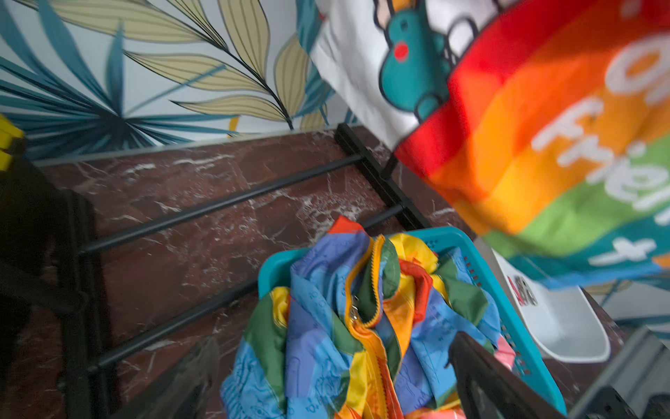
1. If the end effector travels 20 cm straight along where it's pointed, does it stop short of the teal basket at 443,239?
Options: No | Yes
Yes
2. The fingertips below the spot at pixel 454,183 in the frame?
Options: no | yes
yes
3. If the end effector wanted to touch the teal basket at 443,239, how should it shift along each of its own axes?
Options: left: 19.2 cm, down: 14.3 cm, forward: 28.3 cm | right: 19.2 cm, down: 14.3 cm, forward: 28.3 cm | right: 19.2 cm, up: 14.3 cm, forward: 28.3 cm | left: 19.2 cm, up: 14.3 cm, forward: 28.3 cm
right: 19.2 cm, down: 14.3 cm, forward: 28.3 cm
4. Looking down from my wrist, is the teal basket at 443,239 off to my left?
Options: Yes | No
No
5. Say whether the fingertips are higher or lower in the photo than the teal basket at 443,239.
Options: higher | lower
lower
